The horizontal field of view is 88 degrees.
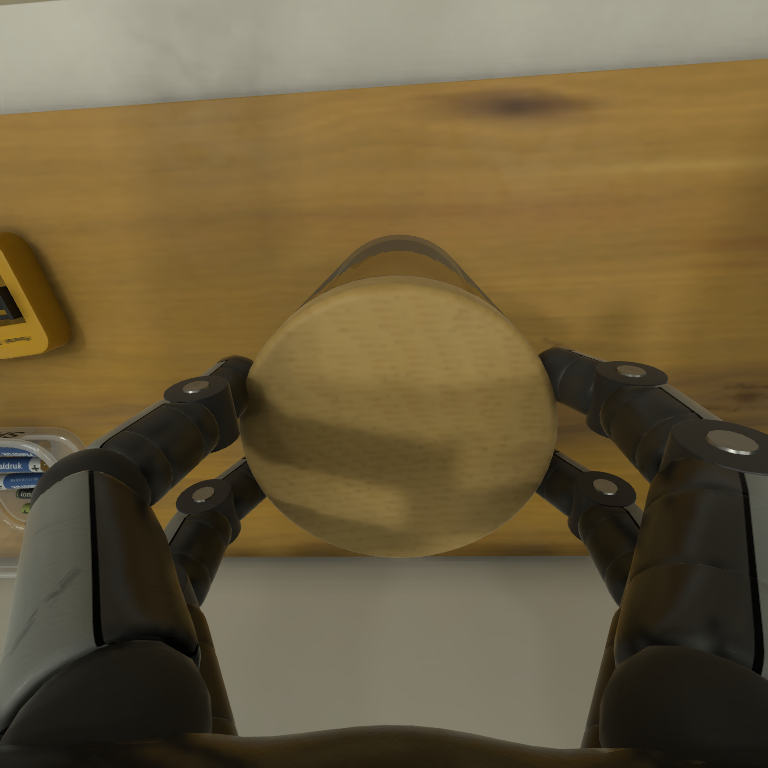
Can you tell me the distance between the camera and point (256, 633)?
0.328 meters

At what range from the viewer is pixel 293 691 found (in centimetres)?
28.7

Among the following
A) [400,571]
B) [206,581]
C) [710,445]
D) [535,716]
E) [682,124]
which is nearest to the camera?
[710,445]

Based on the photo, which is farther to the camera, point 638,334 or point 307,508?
point 638,334

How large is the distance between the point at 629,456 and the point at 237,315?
272 mm

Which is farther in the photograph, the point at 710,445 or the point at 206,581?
the point at 206,581

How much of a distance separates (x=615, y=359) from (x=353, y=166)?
9.15 inches

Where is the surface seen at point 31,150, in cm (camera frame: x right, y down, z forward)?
(-22.7, -15.0, 25.3)

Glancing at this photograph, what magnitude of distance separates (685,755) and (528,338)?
280 millimetres

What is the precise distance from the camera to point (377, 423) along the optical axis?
120 mm

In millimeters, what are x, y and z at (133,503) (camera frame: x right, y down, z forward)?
(-42, 20, 66)

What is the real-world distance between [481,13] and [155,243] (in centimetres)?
25.1

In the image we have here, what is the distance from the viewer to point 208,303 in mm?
290

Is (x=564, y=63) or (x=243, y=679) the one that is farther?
(x=243, y=679)

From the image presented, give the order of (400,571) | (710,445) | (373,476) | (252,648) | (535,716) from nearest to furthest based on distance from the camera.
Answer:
(710,445), (373,476), (535,716), (252,648), (400,571)

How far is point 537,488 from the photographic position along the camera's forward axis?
0.131m

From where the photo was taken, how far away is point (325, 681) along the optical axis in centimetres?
29.2

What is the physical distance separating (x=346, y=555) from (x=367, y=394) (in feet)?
1.070

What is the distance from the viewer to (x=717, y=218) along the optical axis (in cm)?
25.3

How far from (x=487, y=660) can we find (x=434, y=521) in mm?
240

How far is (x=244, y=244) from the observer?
0.892ft

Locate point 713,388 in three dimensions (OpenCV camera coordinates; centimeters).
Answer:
(25.4, 0.3, 30.3)

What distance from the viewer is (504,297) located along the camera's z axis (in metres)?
0.280
